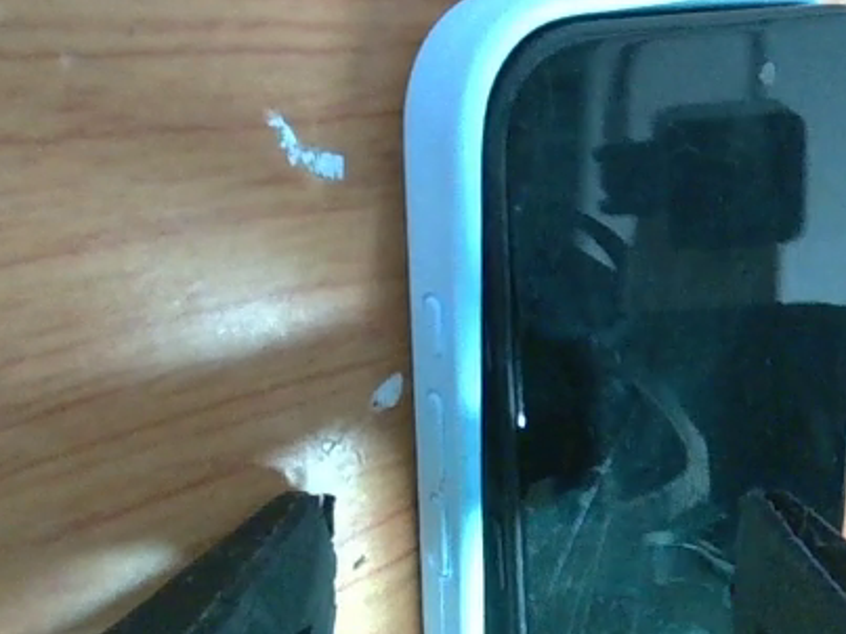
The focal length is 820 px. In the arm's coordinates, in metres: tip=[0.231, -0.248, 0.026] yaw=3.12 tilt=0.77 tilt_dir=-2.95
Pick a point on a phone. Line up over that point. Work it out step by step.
Phone: pixel (643, 160)
Going straight down, the gripper lands at: (519, 533)
Error right in the image ≈ 0.017 m
Error up in the image ≈ 0.042 m
Image right, in the arm's axes = (cos(yaw), sin(yaw)) = (cos(3.12), sin(3.12)) = (-1.000, 0.022)
Image up, in the arm's axes = (-sin(yaw), cos(yaw)) = (-0.022, -1.000)
Move = error right · image right + error up · image up = 0.017 · (-1.000, 0.022) + 0.042 · (-0.022, -1.000) = (-0.018, -0.042) m
New position = tip + move = (0.231, -0.248) + (-0.018, -0.042) = (0.213, -0.290) m
Distance to move = √((-0.018)² + (-0.042)²) = 0.046 m
Lined up before the move (within 0.02 m)? 0.046 ≥ 0.02, so no
